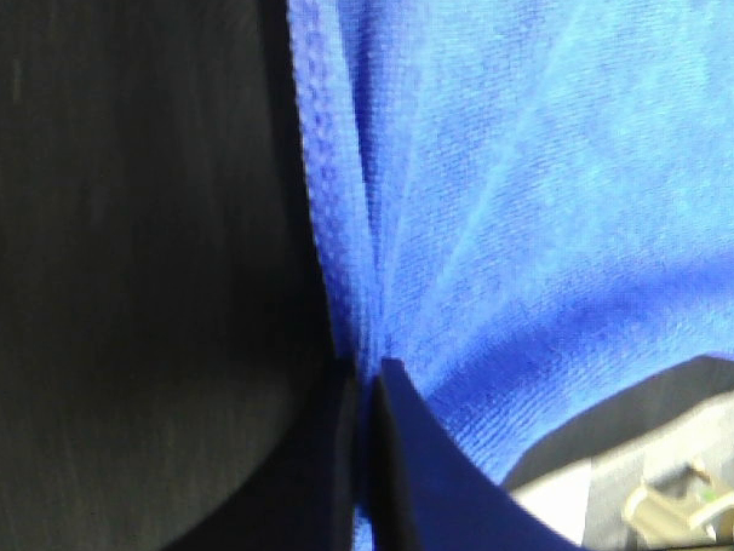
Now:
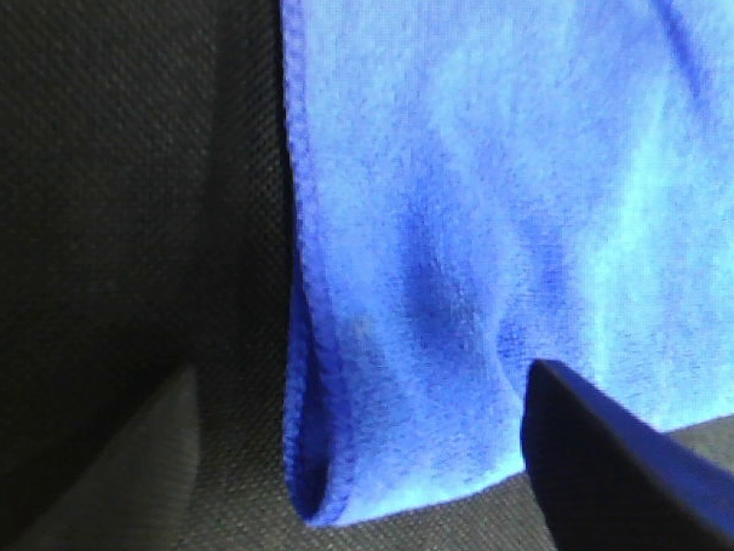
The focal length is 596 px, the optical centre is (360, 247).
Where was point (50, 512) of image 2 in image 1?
on the gripper
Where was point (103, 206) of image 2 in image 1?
out of view
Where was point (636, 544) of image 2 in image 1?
on the gripper
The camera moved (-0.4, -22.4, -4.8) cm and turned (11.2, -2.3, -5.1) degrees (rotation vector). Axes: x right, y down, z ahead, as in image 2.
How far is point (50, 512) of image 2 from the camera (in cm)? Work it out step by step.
In image 1: it moves with the camera, so can't triangulate
Depth by eye ~ 6.8 cm
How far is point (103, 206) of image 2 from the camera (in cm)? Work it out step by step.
In image 1: out of view, so can't triangulate
Depth by eye ~ 10.8 cm
